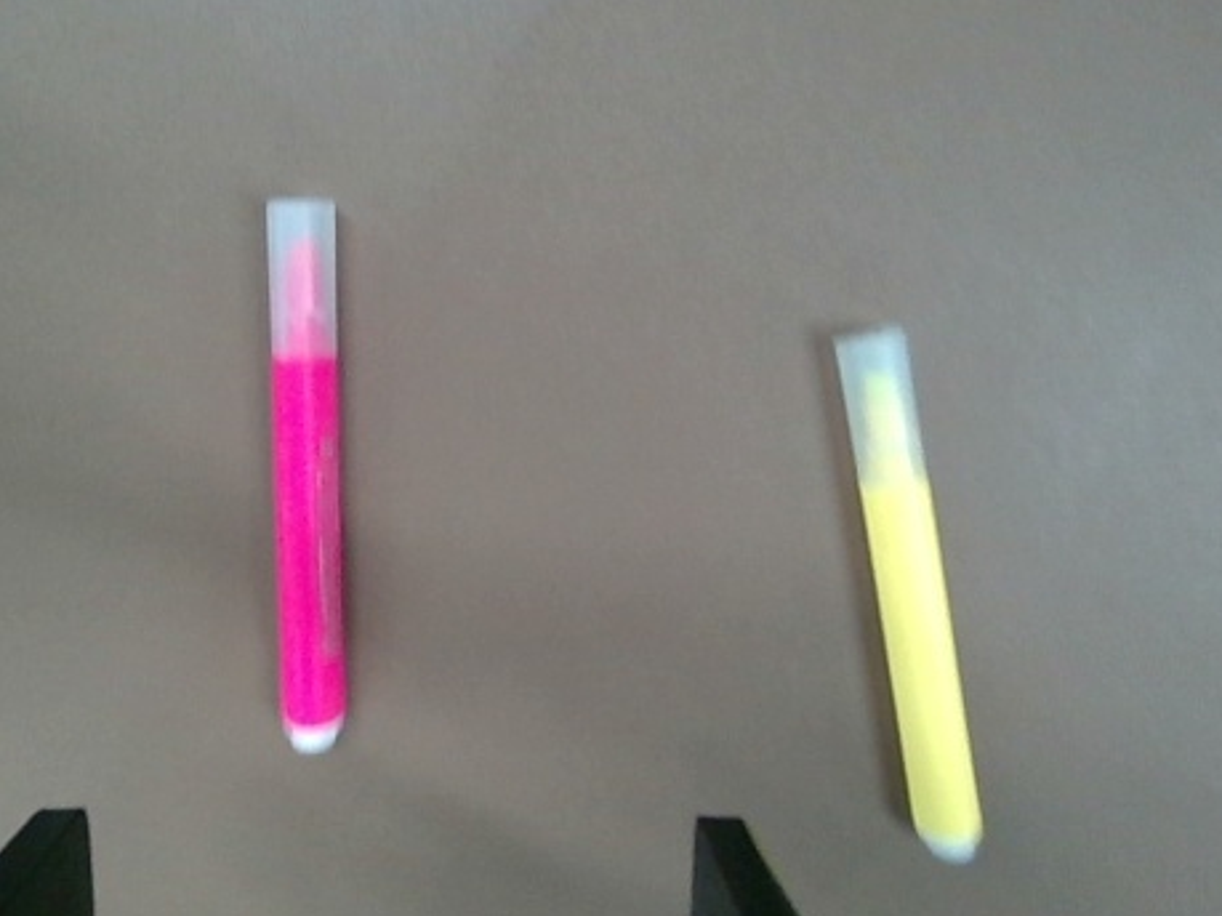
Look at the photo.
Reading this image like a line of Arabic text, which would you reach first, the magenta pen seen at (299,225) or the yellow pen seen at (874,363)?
the yellow pen

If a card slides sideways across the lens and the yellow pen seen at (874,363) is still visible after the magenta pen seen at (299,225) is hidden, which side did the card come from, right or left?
left

